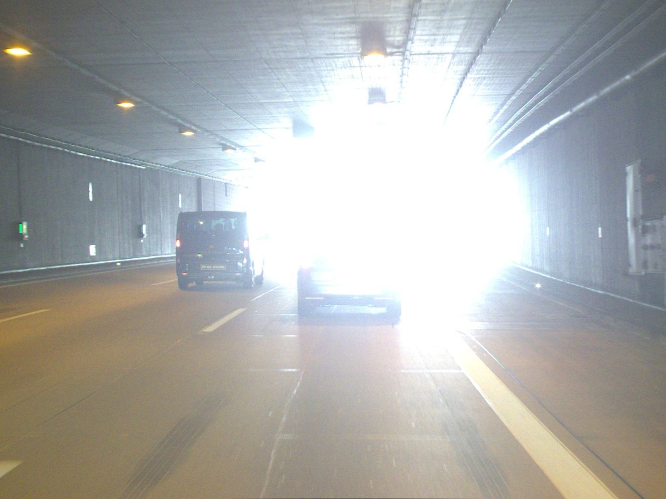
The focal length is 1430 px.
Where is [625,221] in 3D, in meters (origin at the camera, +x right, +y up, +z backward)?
(5.90, 0.56, -28.68)

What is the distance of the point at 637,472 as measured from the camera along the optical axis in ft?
30.4

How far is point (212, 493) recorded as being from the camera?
8401 millimetres

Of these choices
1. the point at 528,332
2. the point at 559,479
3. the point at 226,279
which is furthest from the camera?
the point at 226,279

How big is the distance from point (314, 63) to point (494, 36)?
495 centimetres

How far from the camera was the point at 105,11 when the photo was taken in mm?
22716

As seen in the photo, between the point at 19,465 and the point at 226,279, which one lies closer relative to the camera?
the point at 19,465

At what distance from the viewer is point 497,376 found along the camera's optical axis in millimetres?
15172

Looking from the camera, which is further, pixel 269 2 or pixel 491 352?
pixel 269 2

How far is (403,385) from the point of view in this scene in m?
14.2

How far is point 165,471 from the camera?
900 centimetres

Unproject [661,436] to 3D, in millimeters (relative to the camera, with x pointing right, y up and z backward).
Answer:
(2497, -1413, -10817)

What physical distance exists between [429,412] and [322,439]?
1.91 m

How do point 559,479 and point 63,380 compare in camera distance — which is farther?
point 63,380

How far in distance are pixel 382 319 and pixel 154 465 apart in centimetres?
1544

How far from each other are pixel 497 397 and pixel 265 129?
37.0 m

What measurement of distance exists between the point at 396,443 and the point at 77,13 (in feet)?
46.3

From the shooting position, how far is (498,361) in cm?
1696

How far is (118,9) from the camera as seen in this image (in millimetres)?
22511

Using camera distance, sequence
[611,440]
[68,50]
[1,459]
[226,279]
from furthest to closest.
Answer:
[226,279]
[68,50]
[611,440]
[1,459]

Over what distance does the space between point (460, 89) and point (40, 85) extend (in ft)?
35.8

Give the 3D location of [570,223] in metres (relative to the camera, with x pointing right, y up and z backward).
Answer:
(6.31, 0.69, -37.75)

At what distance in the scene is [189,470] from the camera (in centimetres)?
911
